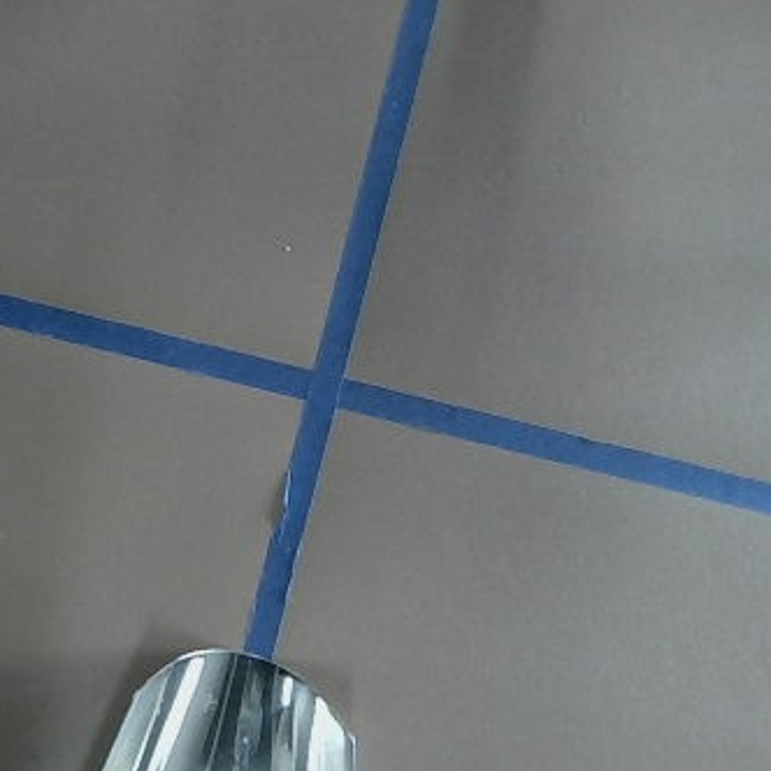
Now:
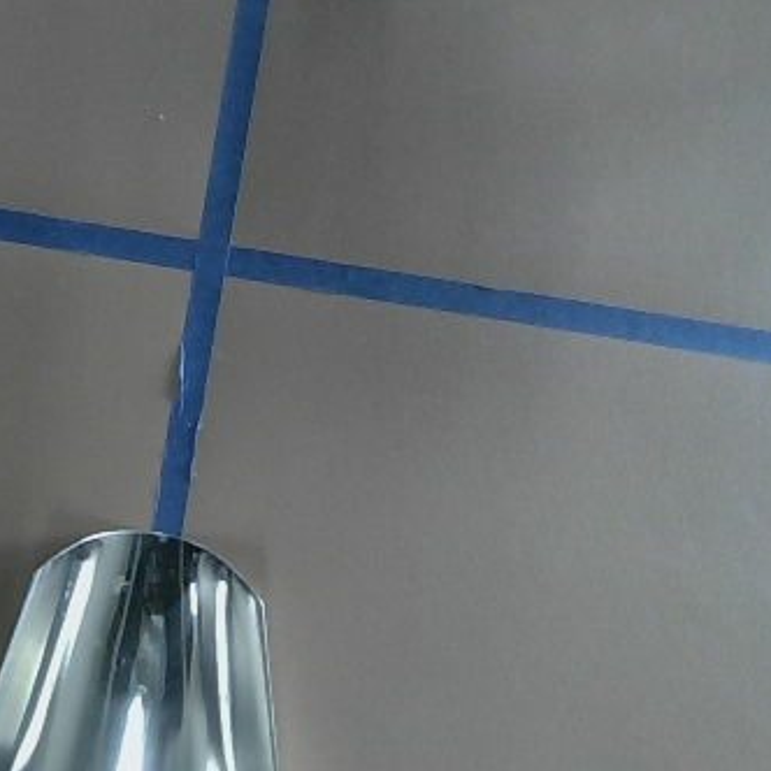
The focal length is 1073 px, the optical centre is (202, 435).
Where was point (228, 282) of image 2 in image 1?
[339, 413]
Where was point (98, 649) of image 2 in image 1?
[190, 765]
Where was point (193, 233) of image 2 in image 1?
[309, 363]
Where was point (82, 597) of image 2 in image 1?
[179, 714]
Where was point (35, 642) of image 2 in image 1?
[132, 753]
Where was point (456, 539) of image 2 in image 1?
[539, 683]
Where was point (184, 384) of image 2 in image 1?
[287, 509]
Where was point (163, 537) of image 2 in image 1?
[256, 659]
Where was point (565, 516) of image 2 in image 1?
[647, 669]
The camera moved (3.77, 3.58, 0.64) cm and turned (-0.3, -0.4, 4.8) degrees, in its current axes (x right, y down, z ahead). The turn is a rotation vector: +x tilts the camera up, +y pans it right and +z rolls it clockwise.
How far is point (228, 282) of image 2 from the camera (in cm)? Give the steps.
Same point in image 1: (339, 413)
Lens distortion: small
Without the rotation = (339, 413) rotated by (0.3, 0.4, -4.8) degrees = (344, 396)
Shift in x = 344 - 228 = 116 px
Pixels from centre = 344 - 202 = 142 px
Depth = (focal length * move right - pixels from centre * move ahead) / shift = (1073 * 3.77 - 142 * 0.64) / 116 = (4045.21 - 90.88) / 116 = 3954.33 / 116 = 34.1 cm
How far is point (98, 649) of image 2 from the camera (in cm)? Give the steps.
Same point in image 1: (190, 765)
Lens distortion: small
Without the rotation = (190, 765) rotated by (0.3, 0.4, -4.8) degrees = (225, 758)
Shift in x = 225 - 98 = 127 px
Pixels from centre = 225 - 202 = 23 px
Depth = (focal length * move right - pixels from centre * move ahead) / shift = (1073 * 3.77 - 23 * 0.64) / 127 = (4045.21 - 14.72) / 127 = 4030.49 / 127 = 31.7 cm
